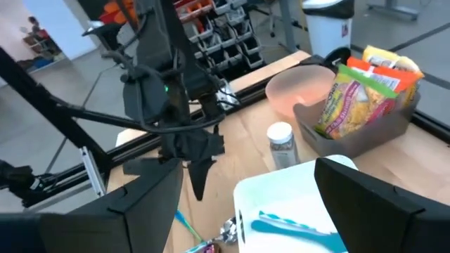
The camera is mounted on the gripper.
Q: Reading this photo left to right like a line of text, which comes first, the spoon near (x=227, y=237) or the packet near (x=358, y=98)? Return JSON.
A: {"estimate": "the spoon"}
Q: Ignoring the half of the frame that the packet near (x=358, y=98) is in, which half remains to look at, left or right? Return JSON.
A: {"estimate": "left"}
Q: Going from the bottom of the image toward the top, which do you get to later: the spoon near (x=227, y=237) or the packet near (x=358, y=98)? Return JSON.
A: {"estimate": "the packet"}
